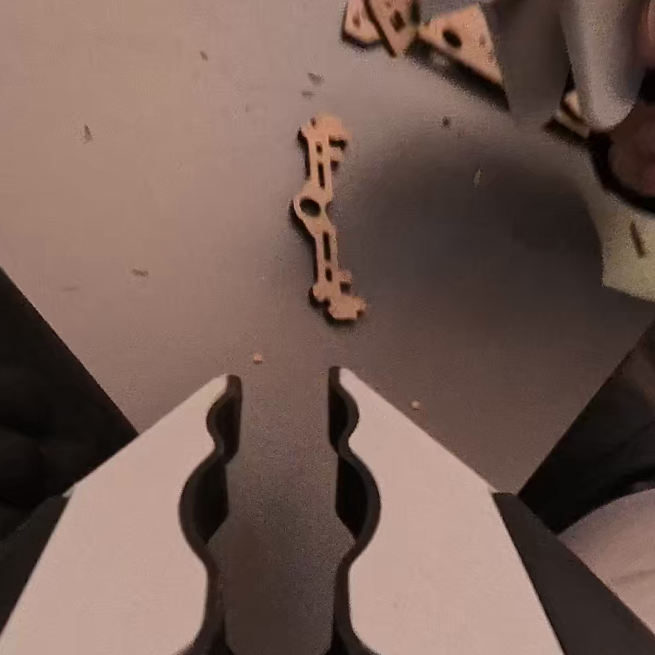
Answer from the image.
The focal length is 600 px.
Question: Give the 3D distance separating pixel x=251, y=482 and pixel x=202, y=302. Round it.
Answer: 6cm

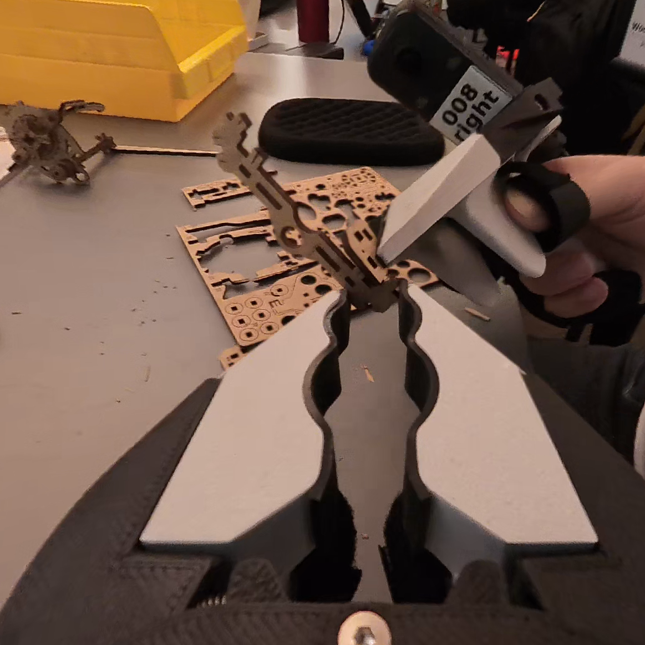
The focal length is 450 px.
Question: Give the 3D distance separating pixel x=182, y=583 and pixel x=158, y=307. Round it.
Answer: 24cm

